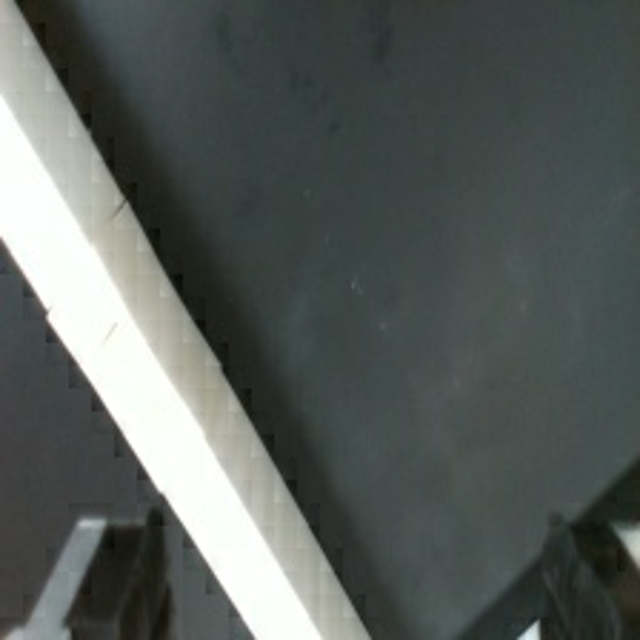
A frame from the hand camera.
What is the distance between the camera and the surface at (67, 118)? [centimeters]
Approximately 15.3cm.

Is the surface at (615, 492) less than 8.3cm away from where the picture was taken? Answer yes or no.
No.

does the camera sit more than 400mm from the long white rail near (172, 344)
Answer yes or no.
No.

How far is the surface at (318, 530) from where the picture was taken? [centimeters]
Approximately 20.2cm.

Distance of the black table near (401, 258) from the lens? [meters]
Approximately 0.175m.

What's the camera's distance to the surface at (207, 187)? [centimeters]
Approximately 16.7cm.

